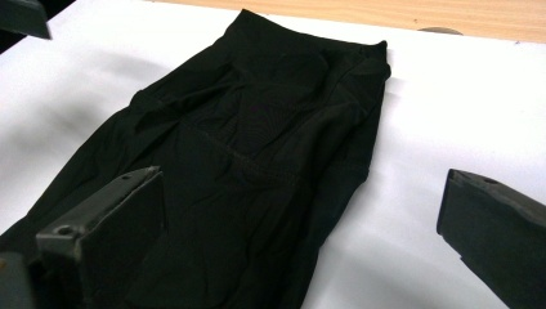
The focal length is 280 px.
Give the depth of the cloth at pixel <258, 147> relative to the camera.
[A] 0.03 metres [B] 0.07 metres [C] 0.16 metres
C

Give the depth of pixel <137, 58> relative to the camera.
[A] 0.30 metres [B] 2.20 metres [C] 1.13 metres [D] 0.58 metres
A

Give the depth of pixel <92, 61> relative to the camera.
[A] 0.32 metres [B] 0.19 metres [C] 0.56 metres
A

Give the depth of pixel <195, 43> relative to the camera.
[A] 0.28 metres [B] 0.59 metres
A

